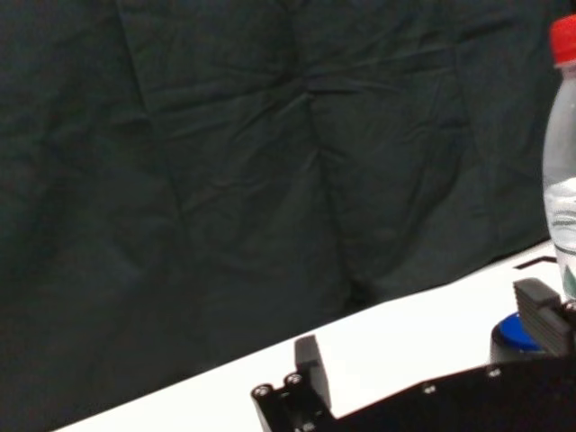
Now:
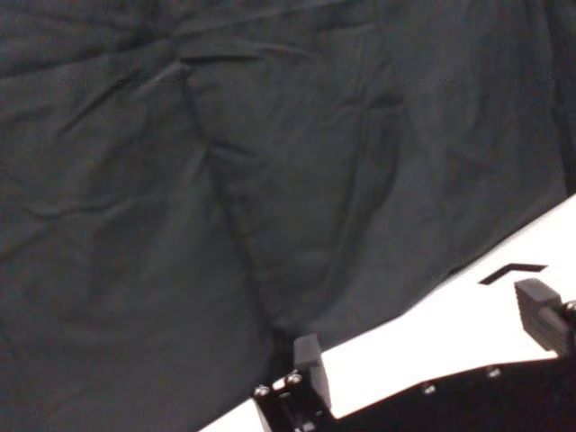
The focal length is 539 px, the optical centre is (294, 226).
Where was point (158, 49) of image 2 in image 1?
[294, 85]
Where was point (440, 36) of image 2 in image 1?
[503, 77]
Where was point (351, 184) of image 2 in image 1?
[419, 184]
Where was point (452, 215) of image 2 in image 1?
[499, 214]
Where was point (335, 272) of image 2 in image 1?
[400, 245]
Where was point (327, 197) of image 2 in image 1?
[399, 191]
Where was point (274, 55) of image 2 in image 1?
[371, 90]
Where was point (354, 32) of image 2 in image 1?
[433, 74]
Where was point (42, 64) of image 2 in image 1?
[226, 96]
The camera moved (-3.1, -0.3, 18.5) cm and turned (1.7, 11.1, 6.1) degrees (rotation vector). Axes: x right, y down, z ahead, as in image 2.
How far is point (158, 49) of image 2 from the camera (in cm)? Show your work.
In image 1: (294, 85)
Lens distortion: small
Without the rotation = (294, 85) rotated by (-1.7, -11.1, -6.1) degrees = (174, 106)
Parallax in y = 106 - 49 = 57 px
Pixels from centre = 106 - 226 = -120 px
Depth = (focal length * move down - pixels from centre * move ahead) / parallax = (539 * (-0.3) - (-120) * 18.5) / 57 = (-161.7 - (-2220)) / 57 = 2058.3 / 57 = 36.1 cm
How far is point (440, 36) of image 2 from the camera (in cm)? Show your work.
In image 1: (503, 77)
Lens distortion: small
Without the rotation = (503, 77) rotated by (-1.7, -11.1, -6.1) degrees = (374, 86)
Parallax in x = 374 - 440 = -66 px
Pixels from centre = 374 - 294 = 80 px
Depth = (focal length * move right - pixels from centre * move ahead) / parallax = (539 * (-3.1) - 80 * 18.5) / (-66) = (-1670.9 - 1480) / (-66) = -3150.9 / (-66) = 47.7 cm
